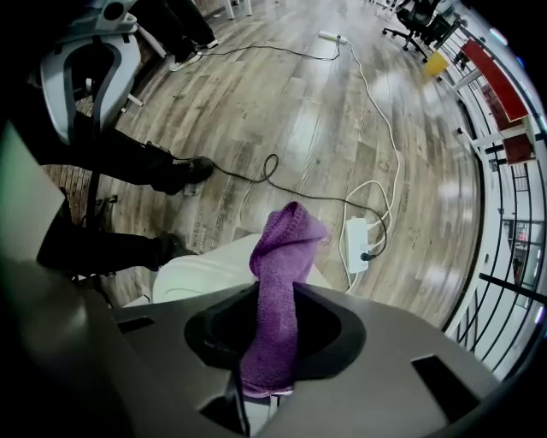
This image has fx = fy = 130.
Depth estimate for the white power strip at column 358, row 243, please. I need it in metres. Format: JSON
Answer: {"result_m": 0.451}
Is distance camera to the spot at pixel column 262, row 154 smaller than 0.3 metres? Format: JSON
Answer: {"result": false}
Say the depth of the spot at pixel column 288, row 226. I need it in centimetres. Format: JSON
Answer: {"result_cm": 10.7}
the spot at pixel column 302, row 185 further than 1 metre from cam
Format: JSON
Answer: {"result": false}
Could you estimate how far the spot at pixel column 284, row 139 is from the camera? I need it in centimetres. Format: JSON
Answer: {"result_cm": 48.4}
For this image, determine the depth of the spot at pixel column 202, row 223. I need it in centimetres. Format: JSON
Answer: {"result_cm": 51.4}
